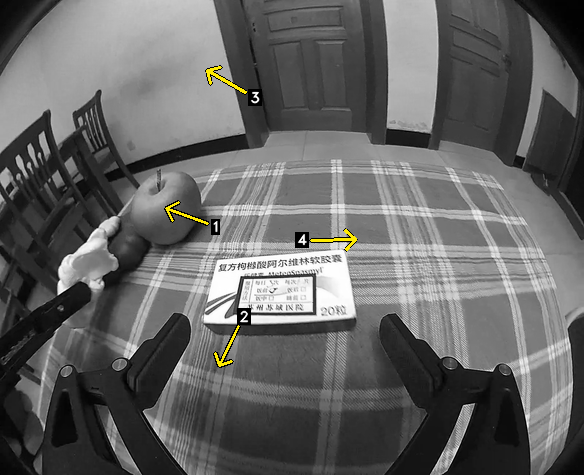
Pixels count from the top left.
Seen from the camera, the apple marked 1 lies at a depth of 163 mm.
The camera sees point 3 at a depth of 1052 mm.
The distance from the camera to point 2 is 123 mm.
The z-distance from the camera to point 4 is 171 mm.
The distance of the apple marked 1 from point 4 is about 153 mm.
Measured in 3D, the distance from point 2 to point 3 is 1617 mm.
